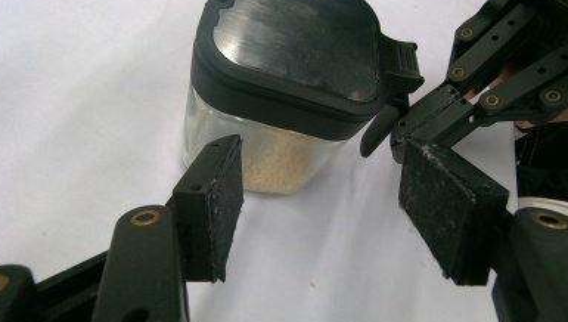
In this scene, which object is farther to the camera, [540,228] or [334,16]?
[334,16]

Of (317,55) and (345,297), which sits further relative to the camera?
(345,297)

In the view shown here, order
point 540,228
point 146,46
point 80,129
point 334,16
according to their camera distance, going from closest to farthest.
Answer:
point 540,228, point 334,16, point 80,129, point 146,46

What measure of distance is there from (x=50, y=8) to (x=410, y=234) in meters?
0.263

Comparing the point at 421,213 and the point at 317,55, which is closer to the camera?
the point at 421,213

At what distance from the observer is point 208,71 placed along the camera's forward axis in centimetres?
10.9

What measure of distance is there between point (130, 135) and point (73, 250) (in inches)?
2.48

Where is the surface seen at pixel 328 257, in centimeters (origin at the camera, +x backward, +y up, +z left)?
(-17.8, -5.3, -2.5)

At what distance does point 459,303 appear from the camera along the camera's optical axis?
191mm

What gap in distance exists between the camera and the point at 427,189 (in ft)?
0.287

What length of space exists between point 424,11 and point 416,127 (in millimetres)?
252

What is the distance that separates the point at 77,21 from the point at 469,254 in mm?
235

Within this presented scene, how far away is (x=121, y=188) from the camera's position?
0.525 feet

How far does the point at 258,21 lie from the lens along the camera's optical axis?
0.120 m

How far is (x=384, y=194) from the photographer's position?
0.211 m

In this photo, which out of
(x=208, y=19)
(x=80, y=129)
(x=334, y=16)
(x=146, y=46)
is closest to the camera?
(x=208, y=19)

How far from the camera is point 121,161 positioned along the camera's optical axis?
166 millimetres

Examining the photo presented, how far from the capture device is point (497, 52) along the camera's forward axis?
0.146 m

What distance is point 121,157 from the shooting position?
16.7 cm

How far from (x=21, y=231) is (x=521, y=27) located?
240 millimetres

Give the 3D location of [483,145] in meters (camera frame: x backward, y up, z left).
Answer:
(-0.267, 0.013, -0.169)

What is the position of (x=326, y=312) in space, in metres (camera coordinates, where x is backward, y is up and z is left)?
(-0.164, -0.077, -0.022)
